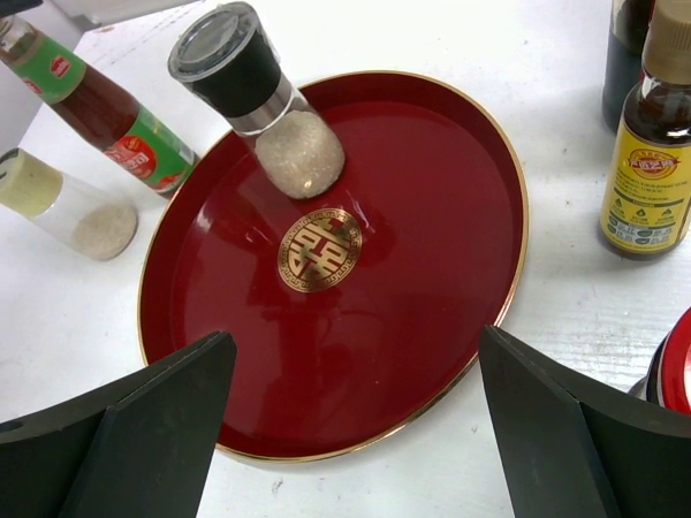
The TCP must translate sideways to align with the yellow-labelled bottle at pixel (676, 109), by 11.9 centimeters to the right.
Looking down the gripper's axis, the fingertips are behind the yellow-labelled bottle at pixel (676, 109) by 7.3 centimeters.
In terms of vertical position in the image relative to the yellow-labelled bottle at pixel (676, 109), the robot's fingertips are further down.
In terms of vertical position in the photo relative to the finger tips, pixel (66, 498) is further down.
